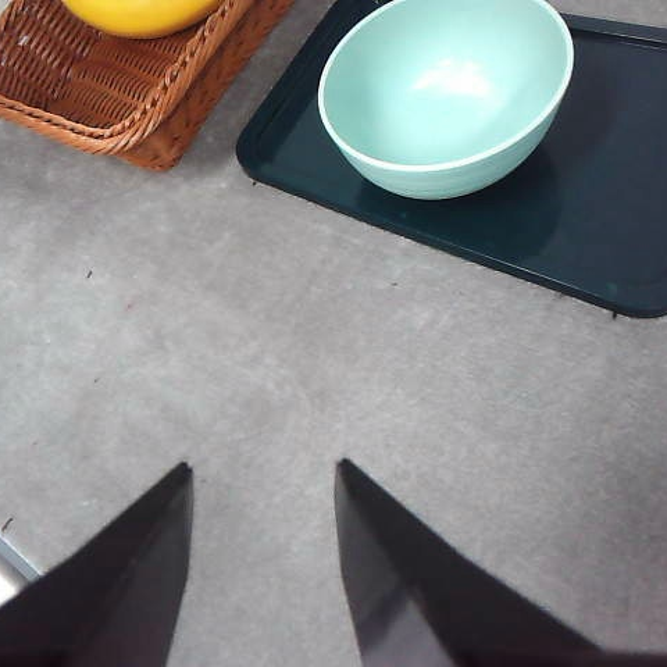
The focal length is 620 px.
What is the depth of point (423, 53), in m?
0.355
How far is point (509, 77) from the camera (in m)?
0.336
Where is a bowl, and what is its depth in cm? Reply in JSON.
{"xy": [445, 91], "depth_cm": 36.0}
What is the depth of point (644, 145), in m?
0.317
